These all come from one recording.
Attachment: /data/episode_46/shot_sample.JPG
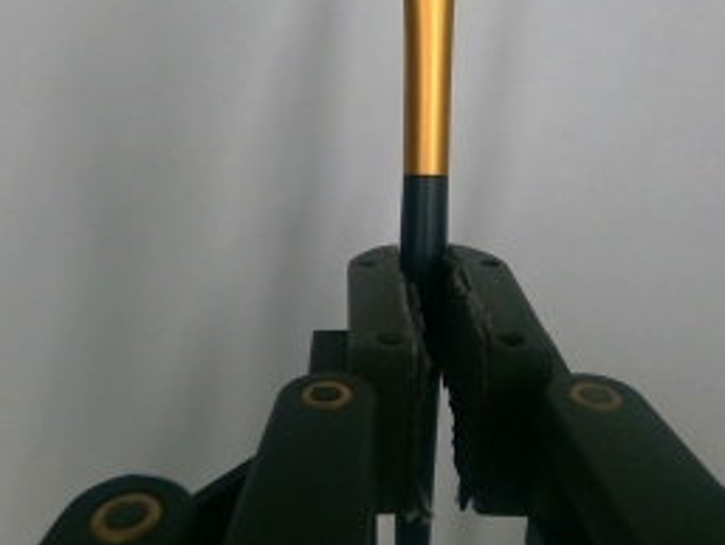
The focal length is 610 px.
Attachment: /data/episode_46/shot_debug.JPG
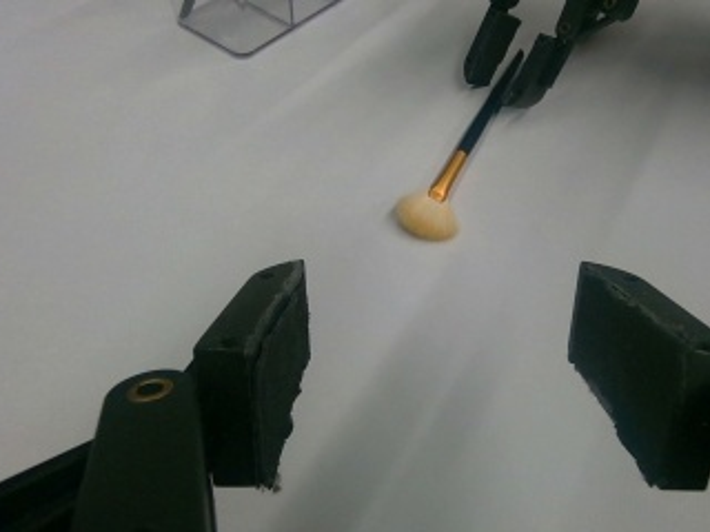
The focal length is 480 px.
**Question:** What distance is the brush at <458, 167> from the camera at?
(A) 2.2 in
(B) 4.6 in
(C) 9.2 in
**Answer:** (C) 9.2 in

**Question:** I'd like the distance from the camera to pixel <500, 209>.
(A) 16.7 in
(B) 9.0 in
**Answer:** (B) 9.0 in

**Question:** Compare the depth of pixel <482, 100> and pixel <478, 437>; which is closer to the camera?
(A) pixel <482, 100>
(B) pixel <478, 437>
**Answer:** (B) pixel <478, 437>

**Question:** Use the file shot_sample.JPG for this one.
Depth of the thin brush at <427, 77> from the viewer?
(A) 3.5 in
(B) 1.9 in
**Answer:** (A) 3.5 in

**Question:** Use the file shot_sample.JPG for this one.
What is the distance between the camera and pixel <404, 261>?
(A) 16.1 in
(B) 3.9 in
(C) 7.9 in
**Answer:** (B) 3.9 in

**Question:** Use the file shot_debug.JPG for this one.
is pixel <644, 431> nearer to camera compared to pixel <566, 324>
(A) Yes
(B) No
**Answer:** (A) Yes

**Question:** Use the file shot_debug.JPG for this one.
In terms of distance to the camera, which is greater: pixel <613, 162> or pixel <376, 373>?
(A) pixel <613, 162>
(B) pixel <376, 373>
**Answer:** (A) pixel <613, 162>

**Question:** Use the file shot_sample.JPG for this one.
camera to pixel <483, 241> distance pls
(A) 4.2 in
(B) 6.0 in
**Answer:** (B) 6.0 in

